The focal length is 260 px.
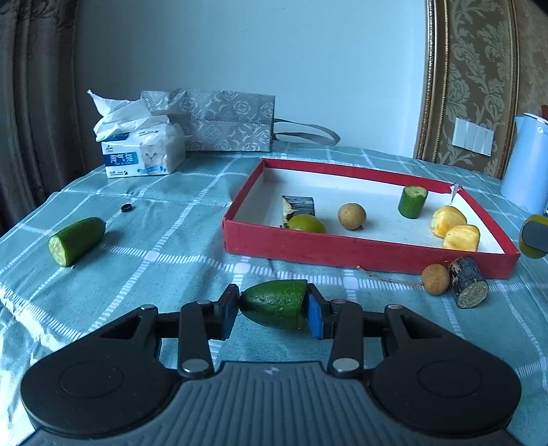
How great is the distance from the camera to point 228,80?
68.2 cm

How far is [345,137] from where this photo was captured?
0.730 metres

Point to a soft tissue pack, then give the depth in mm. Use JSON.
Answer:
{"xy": [142, 151], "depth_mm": 360}

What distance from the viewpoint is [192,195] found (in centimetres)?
32.2

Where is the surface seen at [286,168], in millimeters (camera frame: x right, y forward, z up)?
(21, 364, 86)

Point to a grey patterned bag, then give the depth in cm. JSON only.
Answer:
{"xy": [219, 120], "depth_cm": 47.1}

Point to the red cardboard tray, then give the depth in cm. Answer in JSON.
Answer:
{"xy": [360, 252], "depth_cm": 19.8}

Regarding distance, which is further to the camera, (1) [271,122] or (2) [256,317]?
(1) [271,122]

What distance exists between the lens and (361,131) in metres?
0.710

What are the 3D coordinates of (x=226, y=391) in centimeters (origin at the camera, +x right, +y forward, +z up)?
(-1.1, 5.1, -3.8)

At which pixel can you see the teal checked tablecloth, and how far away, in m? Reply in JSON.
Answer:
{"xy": [164, 247], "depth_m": 0.228}

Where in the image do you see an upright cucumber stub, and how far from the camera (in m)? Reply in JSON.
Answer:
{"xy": [413, 201], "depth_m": 0.280}

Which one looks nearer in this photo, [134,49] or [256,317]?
[256,317]

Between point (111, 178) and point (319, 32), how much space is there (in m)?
0.666

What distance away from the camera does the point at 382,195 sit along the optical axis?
0.341 m

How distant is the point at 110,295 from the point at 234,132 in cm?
39.3

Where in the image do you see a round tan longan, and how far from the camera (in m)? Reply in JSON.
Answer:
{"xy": [352, 215], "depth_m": 0.250}

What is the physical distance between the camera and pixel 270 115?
1.529 ft

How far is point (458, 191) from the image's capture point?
1.057 feet

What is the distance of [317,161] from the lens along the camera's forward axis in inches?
18.39

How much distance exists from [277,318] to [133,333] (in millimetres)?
74

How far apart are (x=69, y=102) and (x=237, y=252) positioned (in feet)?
3.395

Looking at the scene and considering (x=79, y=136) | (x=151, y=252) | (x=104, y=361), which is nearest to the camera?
(x=104, y=361)
